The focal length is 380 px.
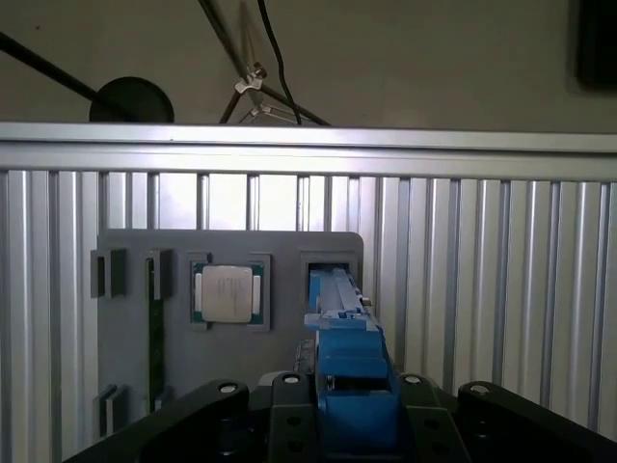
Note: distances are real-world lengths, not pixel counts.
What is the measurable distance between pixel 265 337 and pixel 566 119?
1.207m

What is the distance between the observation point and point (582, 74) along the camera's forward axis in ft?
3.576

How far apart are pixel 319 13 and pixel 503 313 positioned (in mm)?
1067

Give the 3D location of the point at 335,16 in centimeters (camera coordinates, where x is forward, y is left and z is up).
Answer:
(109.6, -7.7, 63.6)

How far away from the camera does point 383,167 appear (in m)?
0.302

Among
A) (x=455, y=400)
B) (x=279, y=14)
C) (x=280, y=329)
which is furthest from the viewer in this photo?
(x=279, y=14)

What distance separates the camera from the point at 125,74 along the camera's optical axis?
1.089m

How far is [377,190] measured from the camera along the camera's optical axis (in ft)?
0.993

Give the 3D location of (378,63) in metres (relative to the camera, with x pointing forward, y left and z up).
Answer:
(1.096, -0.202, 0.501)

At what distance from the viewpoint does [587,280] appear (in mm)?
305

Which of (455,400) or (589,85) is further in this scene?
(589,85)

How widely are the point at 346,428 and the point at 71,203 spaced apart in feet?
0.945

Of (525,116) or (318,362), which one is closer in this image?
(318,362)

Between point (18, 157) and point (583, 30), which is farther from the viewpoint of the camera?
point (583, 30)

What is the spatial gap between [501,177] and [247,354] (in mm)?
245

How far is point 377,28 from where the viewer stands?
1.098m

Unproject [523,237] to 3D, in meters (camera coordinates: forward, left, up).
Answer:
(0.305, -0.174, -0.001)

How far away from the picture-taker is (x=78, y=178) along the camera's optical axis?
299mm

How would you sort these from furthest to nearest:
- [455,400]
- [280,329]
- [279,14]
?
[279,14]
[280,329]
[455,400]

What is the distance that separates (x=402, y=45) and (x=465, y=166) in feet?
3.114

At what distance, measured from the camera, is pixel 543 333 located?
305 mm

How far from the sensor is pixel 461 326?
0.998 feet
